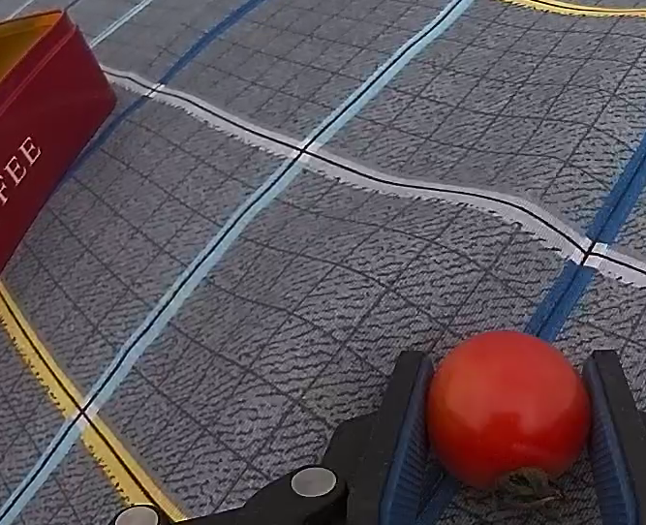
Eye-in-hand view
Input: From the camera, how far is the point at x=161, y=199?
Output: About 20.8 centimetres from the camera.
Input: Report the point-to-point distance between the point at x=194, y=1 and the red tomato-like fruit near x=507, y=418.
Output: ~29.2 centimetres
Input: Depth reading at the red tomato-like fruit near x=507, y=418?
Output: About 9.6 centimetres from the camera.
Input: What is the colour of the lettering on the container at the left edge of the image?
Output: The lettering is white.
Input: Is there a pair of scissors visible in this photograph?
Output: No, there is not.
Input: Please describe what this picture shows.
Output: The picture shows a round fruit resembling a tomato between the two jaws of a gripper, above a grey patterned fabric with coloured stripes, with part of a lettered container at the left edge.
